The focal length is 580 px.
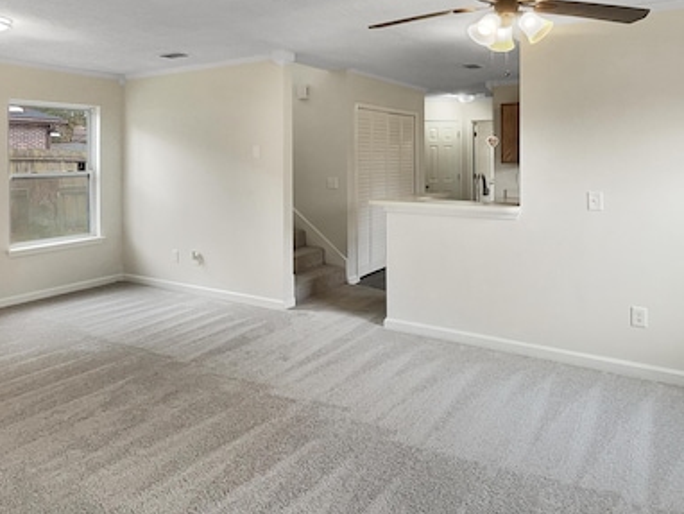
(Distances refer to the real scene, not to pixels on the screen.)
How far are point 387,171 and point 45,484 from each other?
5355 millimetres

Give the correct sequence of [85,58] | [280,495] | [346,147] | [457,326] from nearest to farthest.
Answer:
[280,495] < [457,326] < [85,58] < [346,147]

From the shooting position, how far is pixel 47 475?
2579mm

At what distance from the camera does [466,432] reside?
2947 millimetres

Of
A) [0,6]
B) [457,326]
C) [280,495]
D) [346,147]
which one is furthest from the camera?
[346,147]

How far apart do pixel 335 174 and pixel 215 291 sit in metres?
1.86

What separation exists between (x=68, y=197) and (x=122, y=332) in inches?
86.6

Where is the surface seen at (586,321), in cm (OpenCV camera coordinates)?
(164, 43, 387)

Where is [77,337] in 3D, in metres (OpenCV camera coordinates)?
(-2.06, 0.63, 4.61)

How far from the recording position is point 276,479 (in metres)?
2.53

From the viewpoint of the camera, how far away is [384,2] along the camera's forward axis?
3526 mm

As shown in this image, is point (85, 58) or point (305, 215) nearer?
point (85, 58)

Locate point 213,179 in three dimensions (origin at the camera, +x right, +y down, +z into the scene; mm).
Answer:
(-1272, -766, 5861)

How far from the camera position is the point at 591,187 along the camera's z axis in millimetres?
3772

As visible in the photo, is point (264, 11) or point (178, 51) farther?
point (178, 51)

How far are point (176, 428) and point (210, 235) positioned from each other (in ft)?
10.4

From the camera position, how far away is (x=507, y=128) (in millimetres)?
6079

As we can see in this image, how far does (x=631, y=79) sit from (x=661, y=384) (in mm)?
1894

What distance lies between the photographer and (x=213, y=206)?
5896mm

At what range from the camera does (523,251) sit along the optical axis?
4086mm

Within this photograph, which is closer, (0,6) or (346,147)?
(0,6)

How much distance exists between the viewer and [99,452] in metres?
2.79

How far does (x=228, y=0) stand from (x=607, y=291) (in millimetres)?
2996
